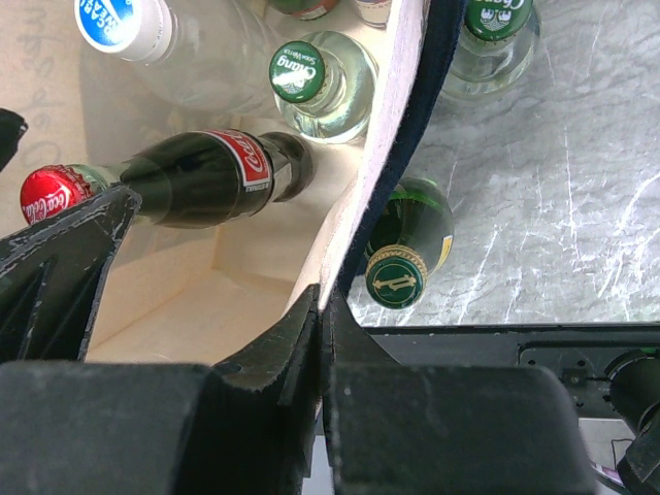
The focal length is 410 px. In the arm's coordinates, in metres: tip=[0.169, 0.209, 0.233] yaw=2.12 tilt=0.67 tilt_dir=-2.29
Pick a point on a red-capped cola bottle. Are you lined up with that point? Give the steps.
Red-capped cola bottle: at (200, 179)
Spot straight below the gripper: (392, 207)
Gap right in the image ~ -0.081 m
Gap up in the image ~ 0.037 m
Image right, in the arm's axes = (cos(yaw), sin(yaw)) = (cos(2.12), sin(2.12)) = (-0.522, 0.853)
Image up, in the arm's axes = (-sin(yaw), cos(yaw)) = (-0.853, -0.522)
Move = gap right * image right + gap up * image up = -0.081 * (-0.522, 0.853) + 0.037 * (-0.853, -0.522) = (0.011, -0.088) m
New position = tip + move = (0.169, 0.209) + (0.011, -0.088) = (0.180, 0.121) m
Length of the move = sqrt(0.011**2 + (-0.088)**2) = 0.089 m
Lined up (within 0.02 m)? 0.089 >= 0.02, so no
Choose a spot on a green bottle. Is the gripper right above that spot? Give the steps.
Green bottle: at (420, 206)
Spot straight below the gripper: (392, 207)
Gap right in the image ~ 0.028 m
Gap up in the image ~ 0.017 m
Image right, in the arm's axes = (cos(yaw), sin(yaw)) = (cos(2.12), sin(2.12)) = (-0.522, 0.853)
Image up, in the arm's axes = (-sin(yaw), cos(yaw)) = (-0.853, -0.522)
Move = gap right * image right + gap up * image up = 0.028 * (-0.522, 0.853) + 0.017 * (-0.853, -0.522) = (-0.029, 0.015) m
New position = tip + move = (0.169, 0.209) + (-0.029, 0.015) = (0.140, 0.224) m
Length of the move = sqrt((-0.029)**2 + 0.015**2) = 0.033 m
Lined up (within 0.02 m)? 0.033 >= 0.02, so no
